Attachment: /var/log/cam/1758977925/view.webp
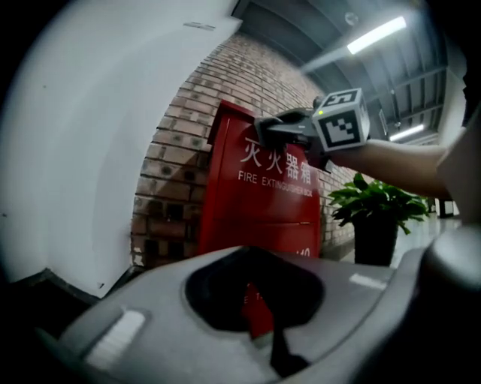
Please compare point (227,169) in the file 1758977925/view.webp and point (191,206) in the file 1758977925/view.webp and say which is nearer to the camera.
point (227,169) in the file 1758977925/view.webp

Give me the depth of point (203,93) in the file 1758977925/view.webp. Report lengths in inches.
16

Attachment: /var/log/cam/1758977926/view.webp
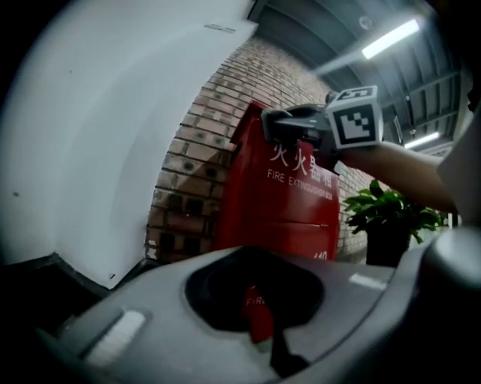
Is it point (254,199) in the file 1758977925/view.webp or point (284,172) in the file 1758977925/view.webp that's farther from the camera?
point (284,172) in the file 1758977925/view.webp

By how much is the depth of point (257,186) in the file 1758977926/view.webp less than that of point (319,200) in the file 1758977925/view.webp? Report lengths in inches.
5

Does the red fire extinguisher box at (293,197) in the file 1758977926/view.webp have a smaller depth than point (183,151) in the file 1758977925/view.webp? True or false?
True

